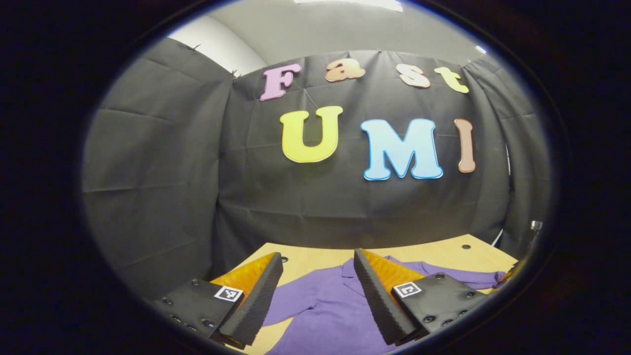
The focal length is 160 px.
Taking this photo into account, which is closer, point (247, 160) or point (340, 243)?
point (340, 243)

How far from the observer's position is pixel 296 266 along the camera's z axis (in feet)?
1.83

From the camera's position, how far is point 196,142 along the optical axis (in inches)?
32.97

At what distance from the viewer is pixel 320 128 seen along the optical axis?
829 millimetres

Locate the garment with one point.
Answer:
[320,305]

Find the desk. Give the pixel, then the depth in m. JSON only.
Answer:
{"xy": [305, 256], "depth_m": 0.650}

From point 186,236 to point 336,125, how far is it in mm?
1165

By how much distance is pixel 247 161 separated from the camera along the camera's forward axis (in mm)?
945

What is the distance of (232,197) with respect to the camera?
95.3 centimetres

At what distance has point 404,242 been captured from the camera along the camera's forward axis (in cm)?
66.4

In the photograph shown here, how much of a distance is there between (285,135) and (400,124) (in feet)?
2.13

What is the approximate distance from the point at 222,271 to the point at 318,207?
97.9 cm

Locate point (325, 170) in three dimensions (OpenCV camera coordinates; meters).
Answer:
(0.052, -0.059, 0.790)

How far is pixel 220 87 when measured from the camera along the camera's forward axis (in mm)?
998

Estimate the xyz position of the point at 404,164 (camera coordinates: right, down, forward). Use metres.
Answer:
(0.426, -0.087, 0.657)

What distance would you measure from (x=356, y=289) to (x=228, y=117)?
1.47m

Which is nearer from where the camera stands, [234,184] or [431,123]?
[431,123]

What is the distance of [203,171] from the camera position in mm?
895
